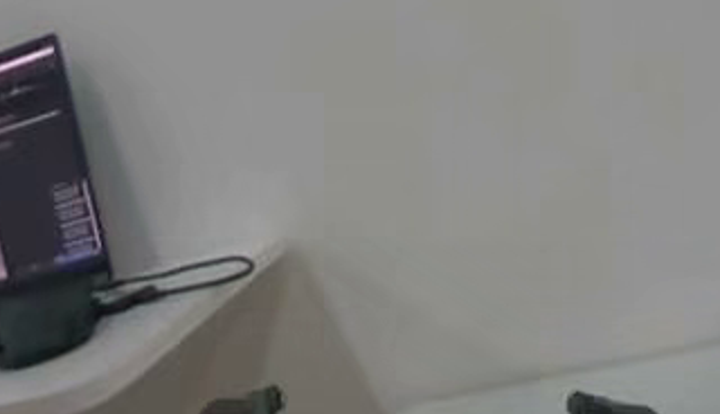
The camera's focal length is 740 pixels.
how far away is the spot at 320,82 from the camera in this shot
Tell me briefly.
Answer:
The camera sees the spot at 320,82 at a depth of 72.3 centimeters.
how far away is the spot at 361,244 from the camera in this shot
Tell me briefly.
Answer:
The camera sees the spot at 361,244 at a depth of 74.2 centimeters.
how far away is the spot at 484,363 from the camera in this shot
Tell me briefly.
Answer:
The camera sees the spot at 484,363 at a depth of 73.4 centimeters.
